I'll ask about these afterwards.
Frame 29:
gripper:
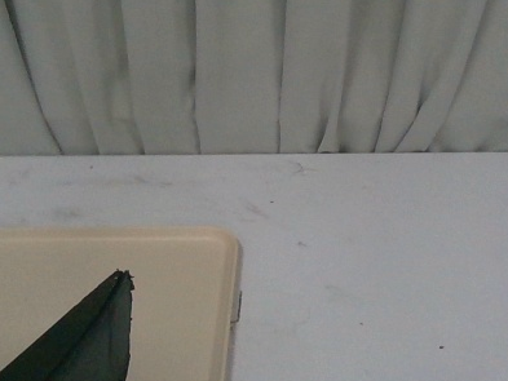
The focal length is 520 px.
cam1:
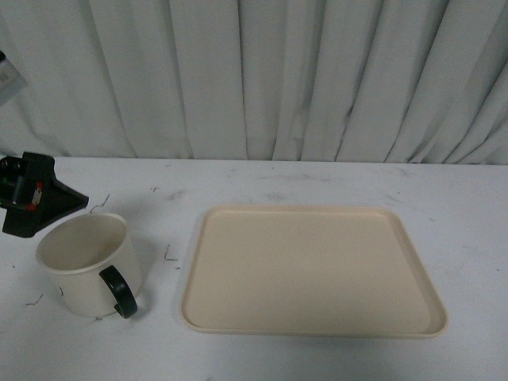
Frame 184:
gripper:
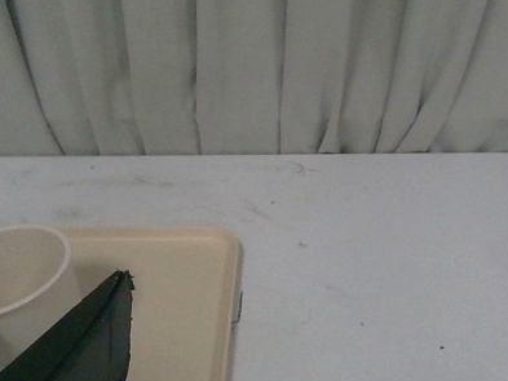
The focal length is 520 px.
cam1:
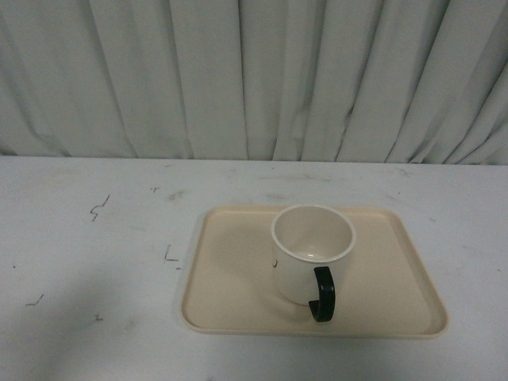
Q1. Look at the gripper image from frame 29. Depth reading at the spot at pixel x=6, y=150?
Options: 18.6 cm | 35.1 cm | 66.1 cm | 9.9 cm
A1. 66.1 cm

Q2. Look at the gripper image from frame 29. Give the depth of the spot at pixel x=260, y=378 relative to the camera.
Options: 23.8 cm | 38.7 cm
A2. 38.7 cm

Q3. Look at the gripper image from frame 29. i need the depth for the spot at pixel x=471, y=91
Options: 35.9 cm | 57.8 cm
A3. 57.8 cm

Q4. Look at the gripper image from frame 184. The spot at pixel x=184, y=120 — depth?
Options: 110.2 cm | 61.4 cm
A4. 61.4 cm

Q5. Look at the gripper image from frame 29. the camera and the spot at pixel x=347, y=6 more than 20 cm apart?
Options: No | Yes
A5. Yes

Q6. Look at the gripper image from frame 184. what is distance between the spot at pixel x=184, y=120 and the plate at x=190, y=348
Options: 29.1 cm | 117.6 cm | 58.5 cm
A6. 29.1 cm

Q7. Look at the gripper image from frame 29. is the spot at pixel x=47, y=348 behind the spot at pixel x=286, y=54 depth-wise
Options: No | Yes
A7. No

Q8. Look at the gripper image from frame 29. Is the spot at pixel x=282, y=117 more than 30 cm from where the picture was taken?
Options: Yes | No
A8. Yes

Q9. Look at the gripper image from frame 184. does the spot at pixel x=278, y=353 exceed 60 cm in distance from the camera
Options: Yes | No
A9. No

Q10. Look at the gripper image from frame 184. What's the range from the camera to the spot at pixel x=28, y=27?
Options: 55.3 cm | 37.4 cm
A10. 55.3 cm

